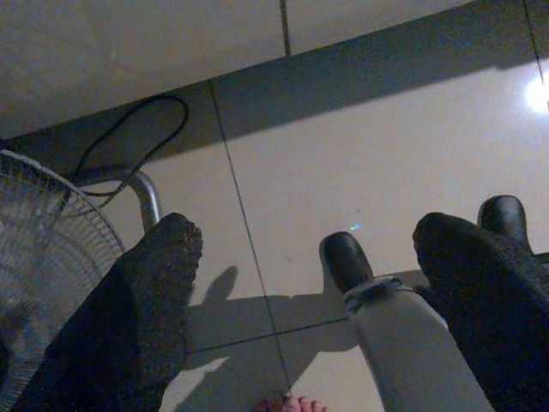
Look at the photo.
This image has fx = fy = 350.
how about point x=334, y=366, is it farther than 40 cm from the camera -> Yep.
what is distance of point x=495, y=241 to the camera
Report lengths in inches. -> Approx. 3.0 in.
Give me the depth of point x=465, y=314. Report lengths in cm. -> Approx. 7.8 cm.
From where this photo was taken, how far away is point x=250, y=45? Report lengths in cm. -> Approx. 47.4 cm.
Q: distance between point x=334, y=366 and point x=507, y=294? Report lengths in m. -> Approx. 0.634 m.
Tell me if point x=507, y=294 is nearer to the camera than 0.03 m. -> Nope.
